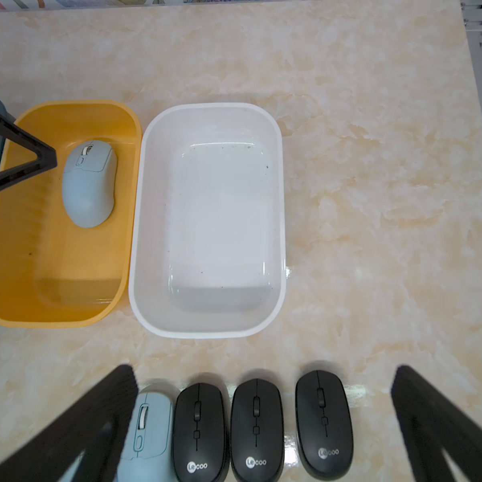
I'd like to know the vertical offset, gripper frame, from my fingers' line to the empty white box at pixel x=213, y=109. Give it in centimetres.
Up by 6.6 cm.
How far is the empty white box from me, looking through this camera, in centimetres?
Roughly 32.3 cm.
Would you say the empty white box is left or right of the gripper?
Left.
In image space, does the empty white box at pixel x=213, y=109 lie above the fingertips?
Yes.
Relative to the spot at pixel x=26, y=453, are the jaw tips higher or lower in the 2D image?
Higher.
